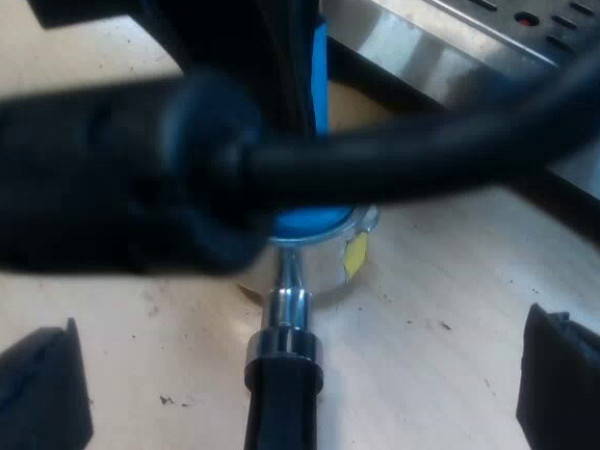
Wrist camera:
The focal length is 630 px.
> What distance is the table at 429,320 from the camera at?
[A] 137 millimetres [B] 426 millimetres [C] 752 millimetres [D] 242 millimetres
D
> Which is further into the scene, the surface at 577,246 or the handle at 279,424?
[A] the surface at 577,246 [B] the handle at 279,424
A
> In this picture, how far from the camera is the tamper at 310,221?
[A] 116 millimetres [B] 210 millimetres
B
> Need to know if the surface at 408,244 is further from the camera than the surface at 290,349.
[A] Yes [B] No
A
